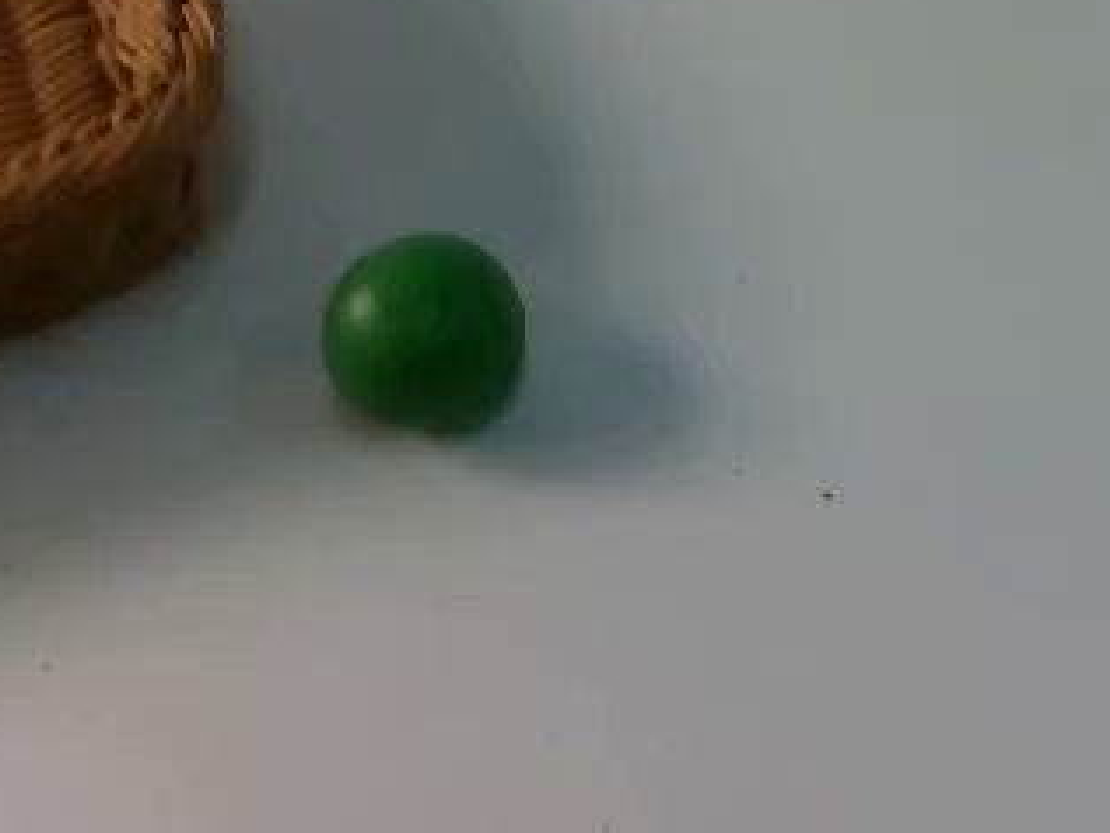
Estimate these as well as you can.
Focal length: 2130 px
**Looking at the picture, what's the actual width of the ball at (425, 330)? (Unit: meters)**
0.044

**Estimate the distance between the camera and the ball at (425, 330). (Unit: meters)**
0.457

